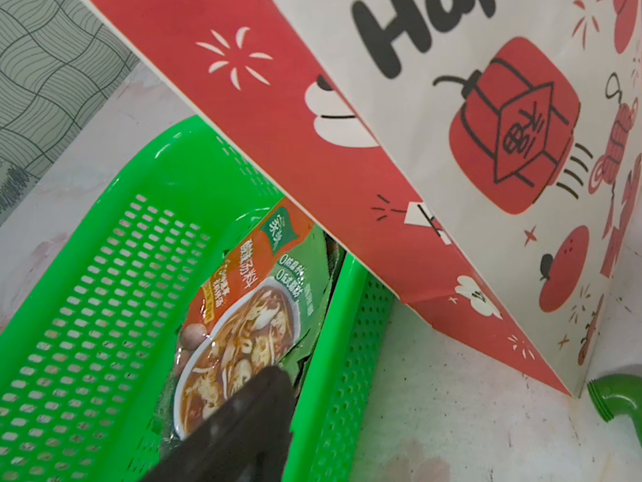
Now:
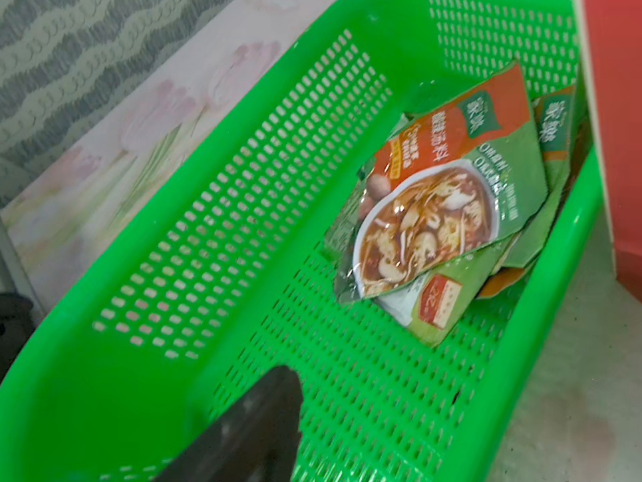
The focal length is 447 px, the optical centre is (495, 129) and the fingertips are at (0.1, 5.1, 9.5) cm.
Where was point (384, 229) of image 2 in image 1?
[204, 375]
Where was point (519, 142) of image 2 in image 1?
[311, 243]
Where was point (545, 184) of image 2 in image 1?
[328, 272]
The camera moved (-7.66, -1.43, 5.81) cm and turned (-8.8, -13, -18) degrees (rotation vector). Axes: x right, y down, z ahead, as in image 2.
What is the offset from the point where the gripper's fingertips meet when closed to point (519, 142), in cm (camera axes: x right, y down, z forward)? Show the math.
In image 1: (311, 243)
Lens distortion: small
With the camera's turn undone = (311, 243) rotated by (8.8, 13, 18) degrees = (409, 126)
Parallax in x = 409 - 519 = -110 px
Pixels from centre = 409 - 495 = -86 px
Depth = (focal length * move right - pixels from centre * move ahead) / parallax = (447 * (-7.66) - (-86) * 5.81) / (-110) = (-3424.02 - (-499.66)) / (-110) = -2924.36 / (-110) = 26.6 cm
Right of the camera = (x - centre x) * depth / focal length = (519 - 495) * 26.6 / 447 = 1.4 cm
Down from the camera = (y - centre y) * depth / focal length = (142 - 129) * 26.6 / 447 = 0.8 cm
From the fingertips = (right, down, depth) - fingertips = (1.4, 0.8, 26.6) - (0.1, 5.1, 9.5) = (1.3, -4.3, 17.1) cm
If I closed now, would that point be between the fingertips? no
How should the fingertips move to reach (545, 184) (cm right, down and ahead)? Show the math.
In image 1: (328, 272)
Lens distortion: small
With the camera's turn undone = (328, 272) rotated by (8.8, 13, 18) degrees = (416, 156)
Parallax in x = 416 - 545 = -129 px
Pixels from centre = 416 - 495 = -79 px
Depth = (focal length * move right - pixels from centre * move ahead) / parallax = (447 * (-7.66) - (-79) * 5.81) / (-129) = (-3424.02 - (-458.99)) / (-129) = -2965.03 / (-129) = 23.0 cm
Right of the camera = (x - centre x) * depth / focal length = (545 - 495) * 23.0 / 447 = 2.6 cm
Down from the camera = (y - centre y) * depth / focal length = (184 - 129) * 23.0 / 447 = 2.8 cm
From the fingertips = (right, down, depth) - fingertips = (2.6, 2.8, 23.0) - (0.1, 5.1, 9.5) = (2.5, -2.3, 13.5) cm
If I closed now, would that point be between the fingertips? no
